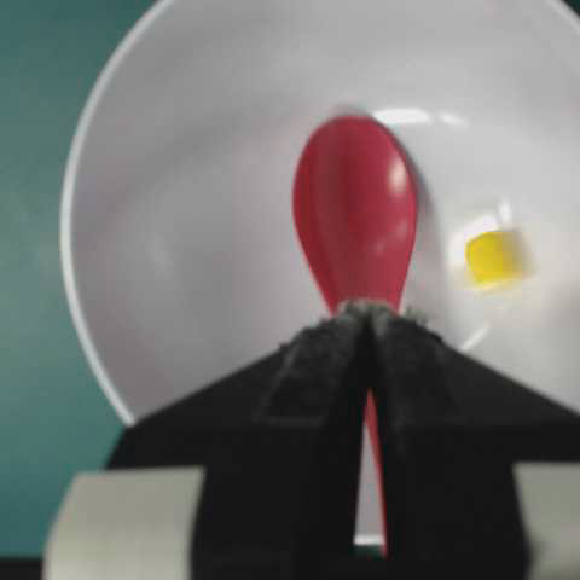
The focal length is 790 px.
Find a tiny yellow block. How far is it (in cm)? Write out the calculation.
Position in the image: (492, 250)
Endpoints: (487, 232), (498, 283)
Size in the image = √((498 - 487)² + (283 - 232)²) = 52 px
Real size ≈ 1.6 cm
Depth = focal length × real size / size in the image = 790 × 1.6 / 52 = 24.3 cm
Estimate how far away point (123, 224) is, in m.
0.220
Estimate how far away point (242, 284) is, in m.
0.248
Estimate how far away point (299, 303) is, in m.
0.255
